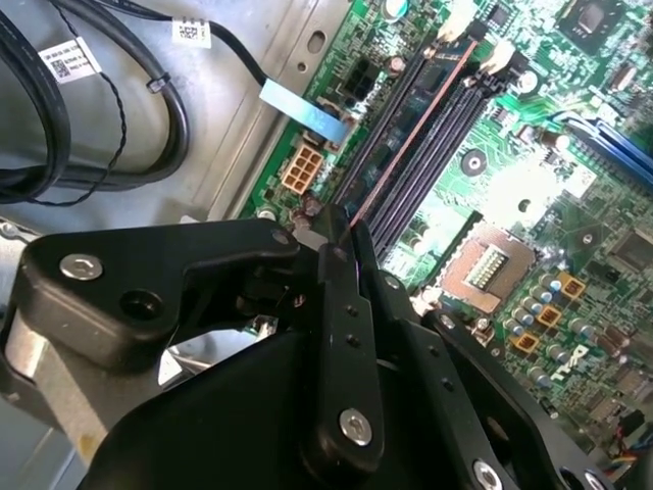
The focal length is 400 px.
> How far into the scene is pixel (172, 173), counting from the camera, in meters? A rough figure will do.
Estimated at 0.18 meters.
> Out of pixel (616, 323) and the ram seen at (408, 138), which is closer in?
The ram seen at (408, 138) is in front.
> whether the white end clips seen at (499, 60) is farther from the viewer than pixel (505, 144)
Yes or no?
no
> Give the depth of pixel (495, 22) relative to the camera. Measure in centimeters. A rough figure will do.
It's about 16 centimeters away.
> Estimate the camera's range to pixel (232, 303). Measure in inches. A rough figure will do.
4 inches, roughly.
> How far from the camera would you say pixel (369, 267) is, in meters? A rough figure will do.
It's roughly 0.13 meters from the lens.
